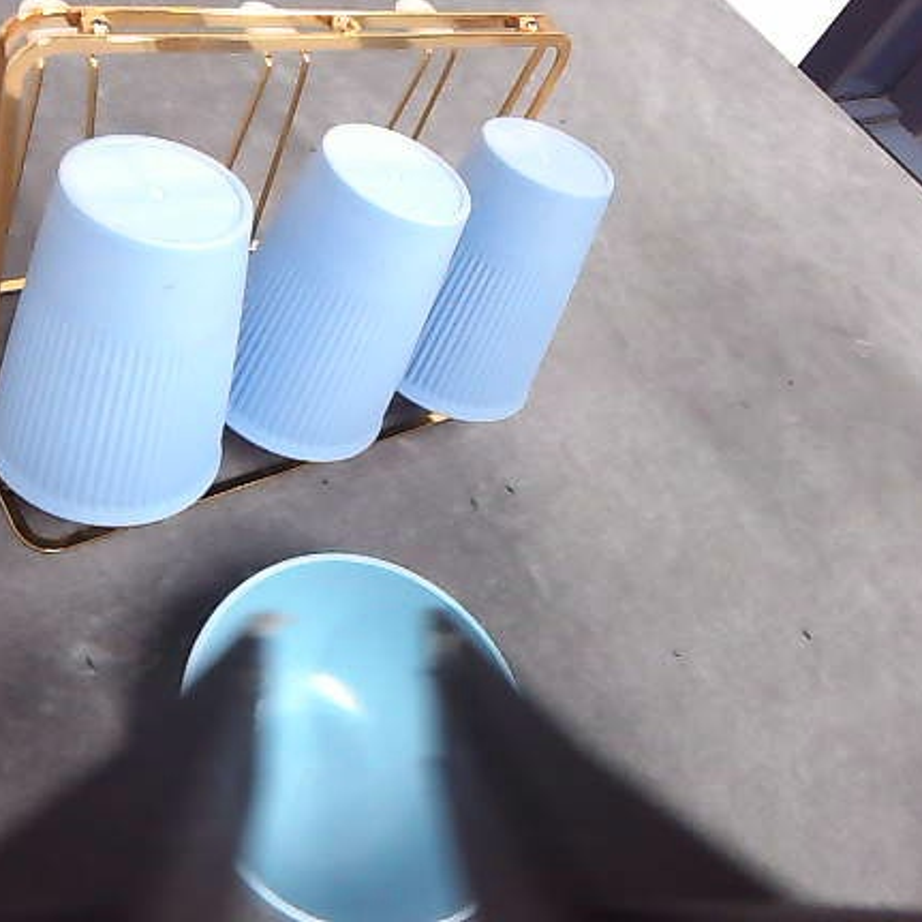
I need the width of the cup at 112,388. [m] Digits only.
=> 0.065
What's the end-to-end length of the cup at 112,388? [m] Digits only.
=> 0.124
